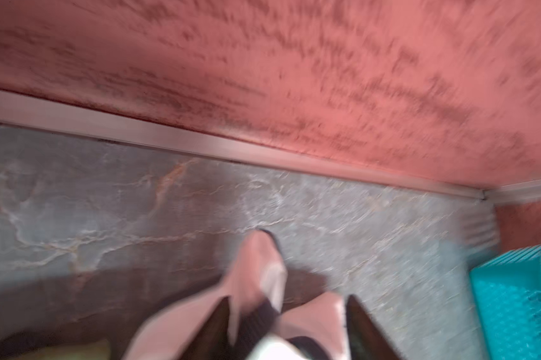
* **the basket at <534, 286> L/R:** Right
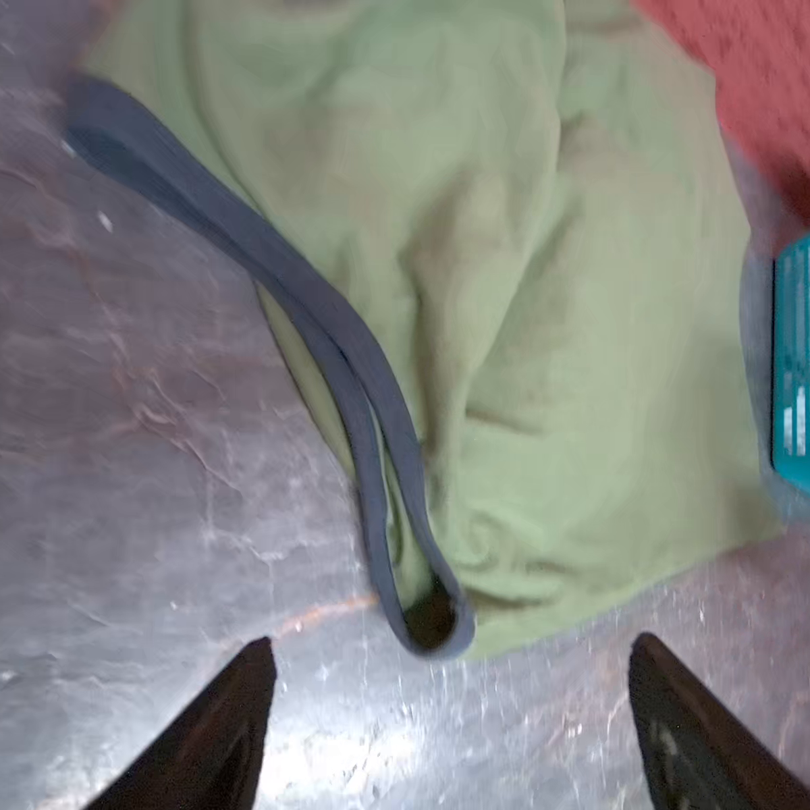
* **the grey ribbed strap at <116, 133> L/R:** Left
